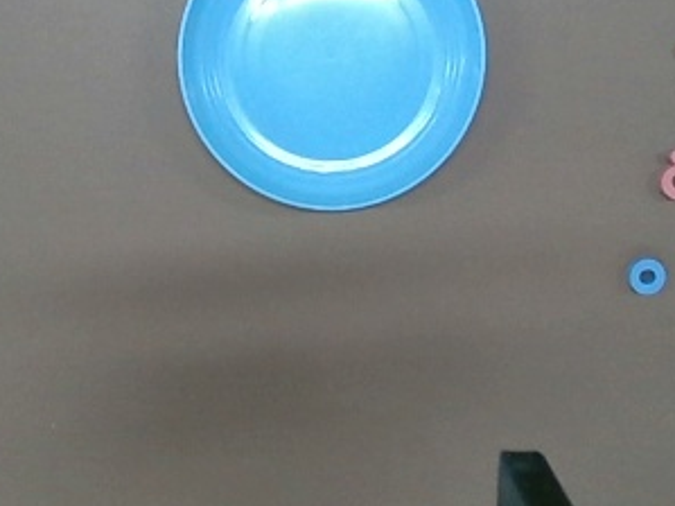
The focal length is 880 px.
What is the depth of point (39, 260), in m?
0.60
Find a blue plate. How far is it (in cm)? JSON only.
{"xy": [332, 41], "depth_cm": 58.2}
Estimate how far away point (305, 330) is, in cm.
60.6
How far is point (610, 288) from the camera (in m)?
0.60
